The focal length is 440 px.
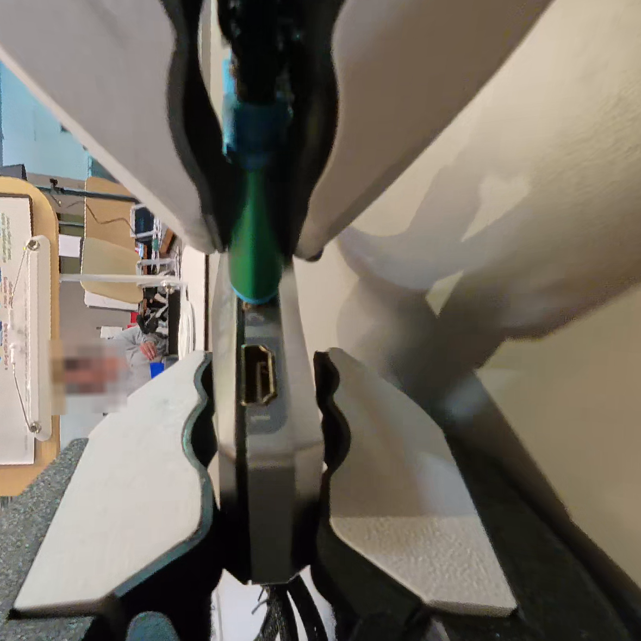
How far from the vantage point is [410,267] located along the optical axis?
13.0 cm

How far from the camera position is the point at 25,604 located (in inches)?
2.02

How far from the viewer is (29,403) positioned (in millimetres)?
412

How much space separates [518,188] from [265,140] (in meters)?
0.056

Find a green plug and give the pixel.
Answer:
(253, 260)

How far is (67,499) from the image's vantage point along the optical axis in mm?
69

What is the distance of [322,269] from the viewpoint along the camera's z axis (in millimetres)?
182

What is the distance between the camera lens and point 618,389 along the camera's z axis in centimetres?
7.7

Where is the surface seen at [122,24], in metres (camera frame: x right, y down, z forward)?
(-0.021, -0.030, 0.050)

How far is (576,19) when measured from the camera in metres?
0.094

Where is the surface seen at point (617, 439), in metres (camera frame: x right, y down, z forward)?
(0.047, 0.020, 0.075)

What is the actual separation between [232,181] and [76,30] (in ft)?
0.096

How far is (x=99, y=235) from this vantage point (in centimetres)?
194.9

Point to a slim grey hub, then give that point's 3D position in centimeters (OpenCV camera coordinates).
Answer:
(271, 479), at (-0.9, 2.7, 7.0)
